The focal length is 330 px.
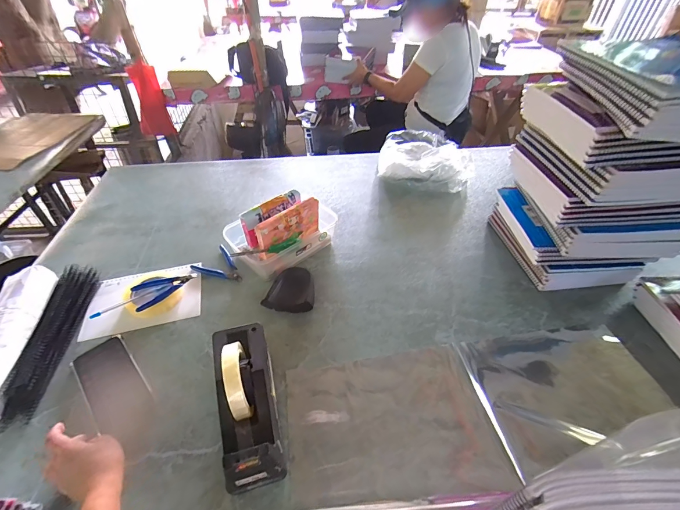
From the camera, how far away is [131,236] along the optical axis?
0.82m

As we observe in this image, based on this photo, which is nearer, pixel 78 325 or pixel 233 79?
pixel 78 325

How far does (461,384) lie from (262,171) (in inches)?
32.97

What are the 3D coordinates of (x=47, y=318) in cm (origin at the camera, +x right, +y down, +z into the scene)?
(-54.0, 11.6, 60.1)

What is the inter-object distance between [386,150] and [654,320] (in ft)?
2.65

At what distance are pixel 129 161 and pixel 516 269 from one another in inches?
91.59

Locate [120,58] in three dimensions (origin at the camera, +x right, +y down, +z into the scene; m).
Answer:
(-1.422, -1.275, 2.114)

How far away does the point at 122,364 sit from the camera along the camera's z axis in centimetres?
55.1

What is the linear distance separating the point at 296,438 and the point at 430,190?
75.0 centimetres

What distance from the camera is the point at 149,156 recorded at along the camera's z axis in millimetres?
2044

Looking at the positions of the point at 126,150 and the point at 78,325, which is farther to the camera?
the point at 126,150

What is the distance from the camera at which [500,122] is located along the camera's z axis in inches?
92.43

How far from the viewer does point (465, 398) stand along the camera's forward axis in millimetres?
521

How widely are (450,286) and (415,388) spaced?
0.837ft

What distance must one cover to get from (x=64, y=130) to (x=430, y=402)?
6.543ft

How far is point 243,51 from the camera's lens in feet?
5.67

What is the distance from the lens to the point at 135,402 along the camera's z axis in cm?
50.6

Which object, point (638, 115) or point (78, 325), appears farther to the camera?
point (78, 325)

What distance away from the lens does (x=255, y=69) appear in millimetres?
1656

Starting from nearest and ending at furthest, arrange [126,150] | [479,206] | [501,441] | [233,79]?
1. [501,441]
2. [479,206]
3. [233,79]
4. [126,150]

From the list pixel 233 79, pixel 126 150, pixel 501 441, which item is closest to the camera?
pixel 501 441

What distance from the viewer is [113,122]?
6.133 feet

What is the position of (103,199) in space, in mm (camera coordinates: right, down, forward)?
(-701, -165, 968)
